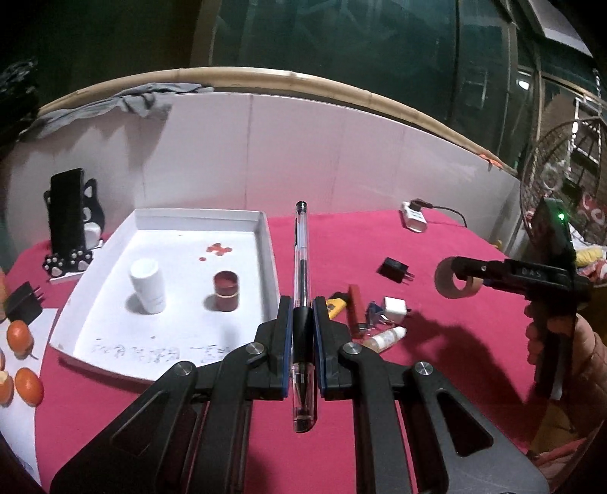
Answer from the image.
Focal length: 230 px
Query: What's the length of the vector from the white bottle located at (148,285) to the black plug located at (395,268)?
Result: 34.0 centimeters
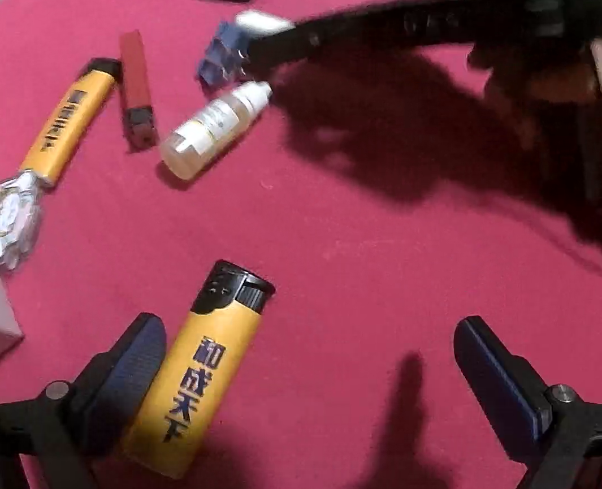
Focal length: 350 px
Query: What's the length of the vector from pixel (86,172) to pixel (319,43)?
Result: 12.1 centimeters
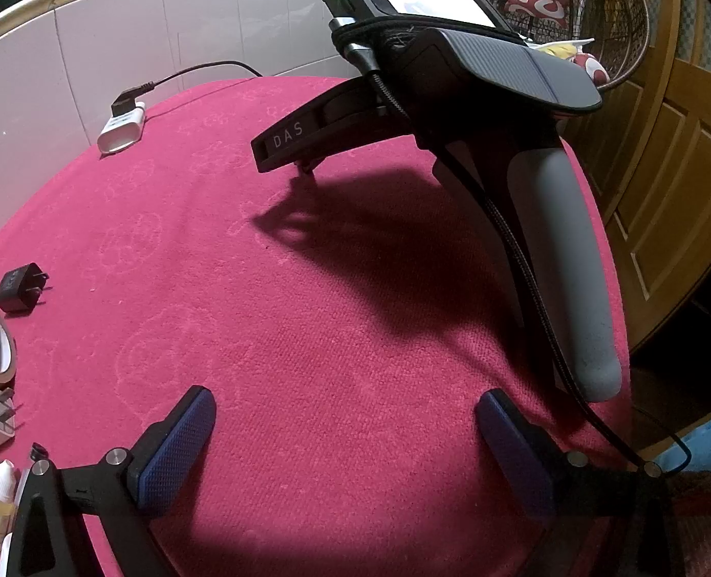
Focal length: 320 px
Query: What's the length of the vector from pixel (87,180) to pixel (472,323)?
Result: 37.2 centimeters
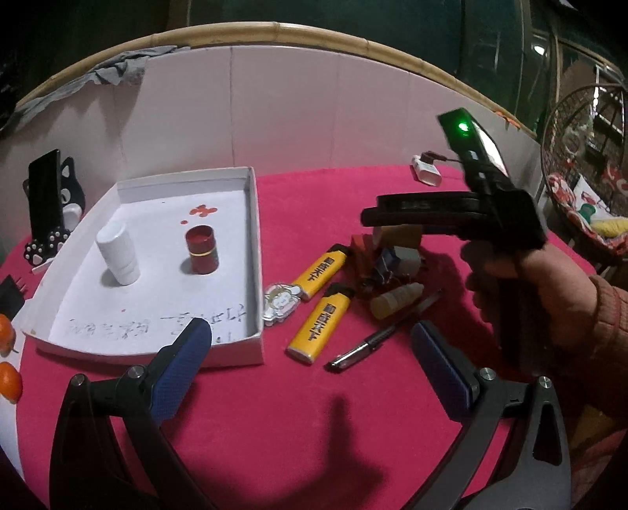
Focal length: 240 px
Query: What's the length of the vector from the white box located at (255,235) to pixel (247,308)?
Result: 7.1 centimeters
